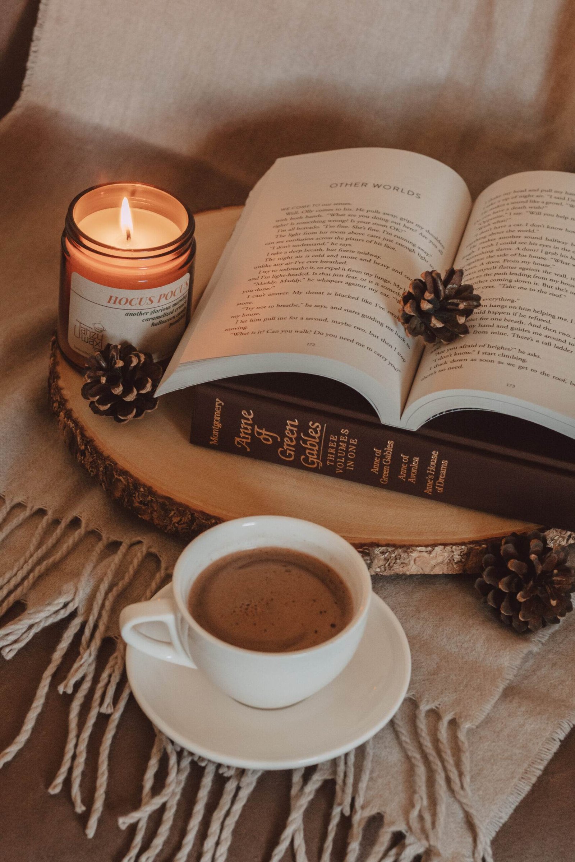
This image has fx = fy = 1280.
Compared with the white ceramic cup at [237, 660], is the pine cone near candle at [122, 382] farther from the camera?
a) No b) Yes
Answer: b
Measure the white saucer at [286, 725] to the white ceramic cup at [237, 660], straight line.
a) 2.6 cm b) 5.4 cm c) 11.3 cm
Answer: b
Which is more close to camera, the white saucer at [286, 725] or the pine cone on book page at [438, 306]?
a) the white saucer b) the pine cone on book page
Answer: a
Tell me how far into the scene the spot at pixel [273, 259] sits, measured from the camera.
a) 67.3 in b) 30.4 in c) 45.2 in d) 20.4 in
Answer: b
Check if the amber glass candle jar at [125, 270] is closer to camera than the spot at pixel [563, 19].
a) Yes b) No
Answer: a
